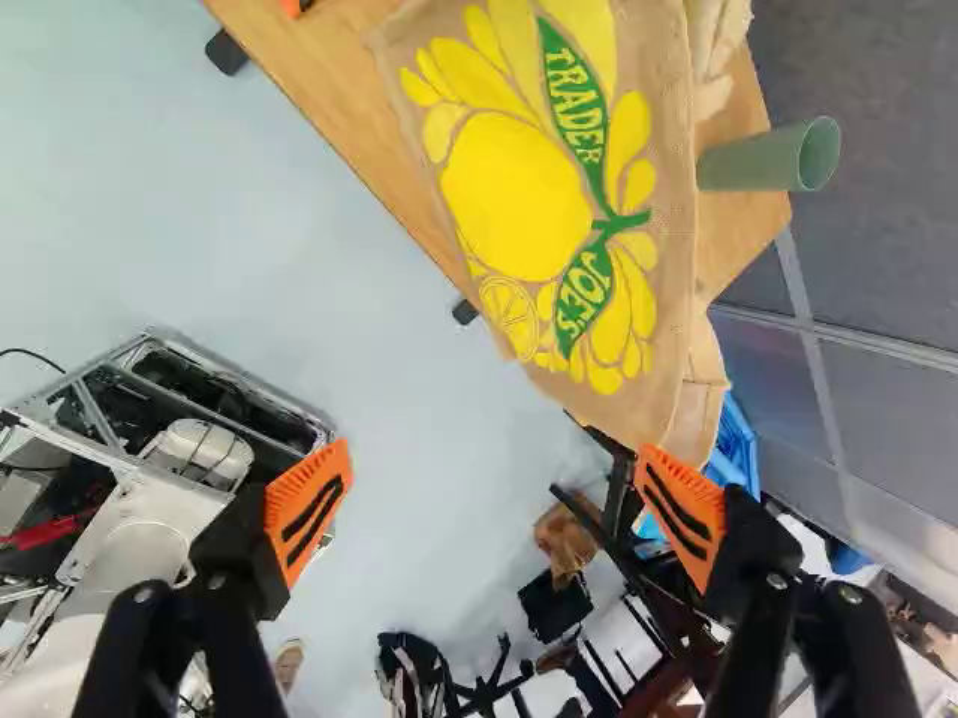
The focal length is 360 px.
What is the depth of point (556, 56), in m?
0.25
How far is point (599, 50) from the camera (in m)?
0.23
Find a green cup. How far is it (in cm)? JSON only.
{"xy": [794, 157], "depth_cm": 44.0}
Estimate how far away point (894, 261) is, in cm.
64.4
